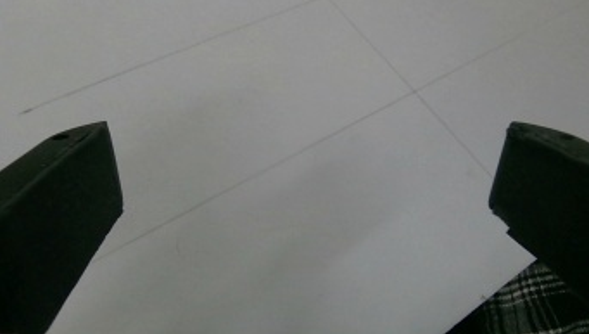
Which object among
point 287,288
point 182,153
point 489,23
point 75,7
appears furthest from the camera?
point 489,23

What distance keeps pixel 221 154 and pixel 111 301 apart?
84mm

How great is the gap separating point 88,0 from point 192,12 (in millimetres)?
65

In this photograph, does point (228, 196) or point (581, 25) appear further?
point (581, 25)

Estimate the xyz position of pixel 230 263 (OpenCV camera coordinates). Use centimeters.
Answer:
(-2.9, 4.4, 16.8)

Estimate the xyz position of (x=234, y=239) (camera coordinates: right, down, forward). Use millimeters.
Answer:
(-28, 34, 173)

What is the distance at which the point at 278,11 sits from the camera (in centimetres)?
24.4

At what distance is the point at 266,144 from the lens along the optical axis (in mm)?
198

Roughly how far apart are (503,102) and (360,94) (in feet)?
0.29

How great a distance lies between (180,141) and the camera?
193mm

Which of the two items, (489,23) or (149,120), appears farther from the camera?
(489,23)

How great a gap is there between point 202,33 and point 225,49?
0.02 metres

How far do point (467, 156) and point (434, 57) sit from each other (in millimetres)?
71

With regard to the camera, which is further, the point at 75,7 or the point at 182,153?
the point at 75,7

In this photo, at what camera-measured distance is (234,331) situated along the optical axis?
155 mm

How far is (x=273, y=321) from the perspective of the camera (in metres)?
0.16

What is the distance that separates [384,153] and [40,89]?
189mm

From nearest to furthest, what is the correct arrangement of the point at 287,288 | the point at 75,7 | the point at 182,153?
the point at 287,288 < the point at 182,153 < the point at 75,7

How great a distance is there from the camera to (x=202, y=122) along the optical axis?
20.0cm

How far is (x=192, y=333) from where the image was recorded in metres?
0.15

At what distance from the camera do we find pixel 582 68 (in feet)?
0.82

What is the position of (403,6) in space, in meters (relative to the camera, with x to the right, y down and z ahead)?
(0.074, -0.110, 0.260)

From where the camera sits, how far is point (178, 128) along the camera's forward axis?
0.20 meters
